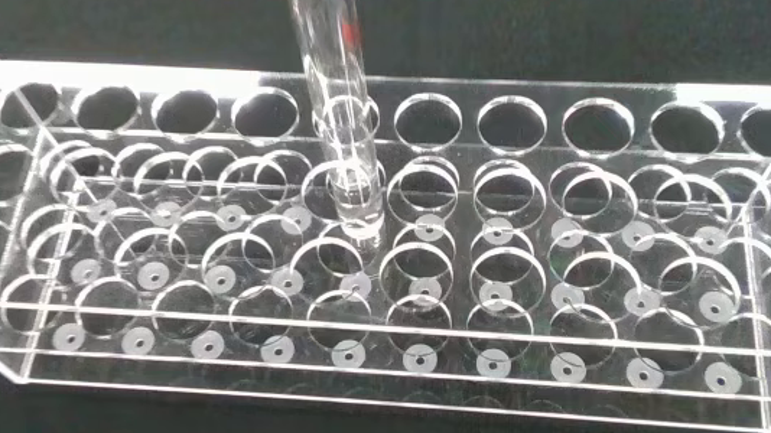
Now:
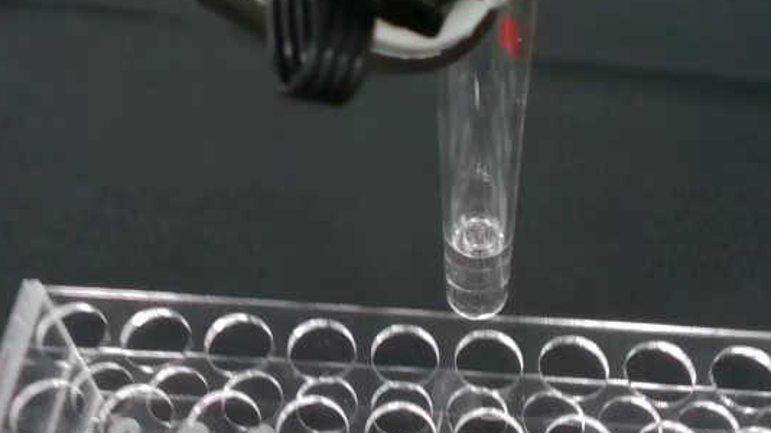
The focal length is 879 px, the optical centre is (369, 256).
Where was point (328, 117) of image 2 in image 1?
out of view
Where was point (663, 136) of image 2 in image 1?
out of view
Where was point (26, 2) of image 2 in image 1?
out of view
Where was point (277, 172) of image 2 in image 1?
out of view
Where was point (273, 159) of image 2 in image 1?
out of view
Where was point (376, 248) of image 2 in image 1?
hidden
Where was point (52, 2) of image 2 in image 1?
out of view
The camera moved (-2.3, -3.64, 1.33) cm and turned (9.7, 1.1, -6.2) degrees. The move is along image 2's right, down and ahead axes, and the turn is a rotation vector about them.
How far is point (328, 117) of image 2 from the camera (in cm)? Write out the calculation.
Match in image 1: out of view, so can't triangulate
Depth ≈ 40.6 cm
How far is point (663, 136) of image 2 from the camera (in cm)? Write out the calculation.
Match in image 1: out of view, so can't triangulate
Depth ≈ 40.0 cm
